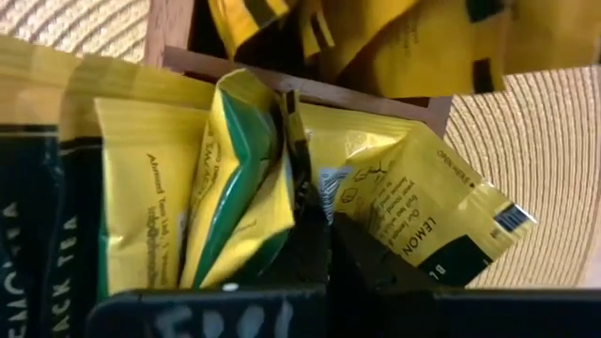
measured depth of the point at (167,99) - 3.0 inches.
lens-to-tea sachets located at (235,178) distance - 2.8 inches.
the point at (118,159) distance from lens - 2.5 inches.
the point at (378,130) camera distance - 3.8 inches.
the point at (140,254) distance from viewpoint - 2.8 inches.
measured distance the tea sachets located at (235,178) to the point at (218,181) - 0.2 inches.
